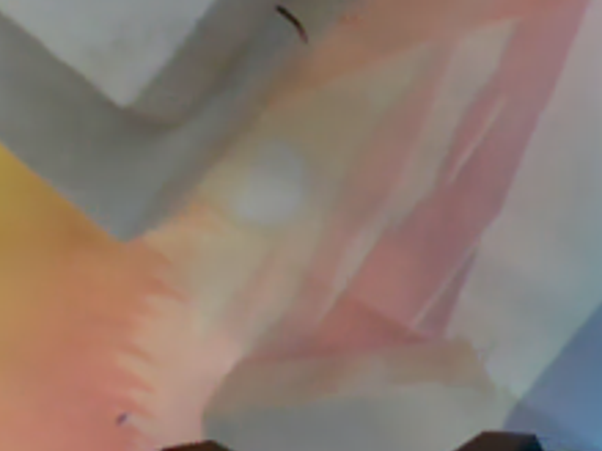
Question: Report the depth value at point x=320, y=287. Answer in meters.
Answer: 0.319 m.

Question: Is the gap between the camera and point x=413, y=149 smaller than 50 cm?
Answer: Yes.

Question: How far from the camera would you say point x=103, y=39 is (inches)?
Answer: 7.8 in.

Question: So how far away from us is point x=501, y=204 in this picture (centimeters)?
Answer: 31.5 cm.

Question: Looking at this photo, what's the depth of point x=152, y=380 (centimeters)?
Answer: 32.2 cm.

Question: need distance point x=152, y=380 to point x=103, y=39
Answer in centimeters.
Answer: 14.2 cm.

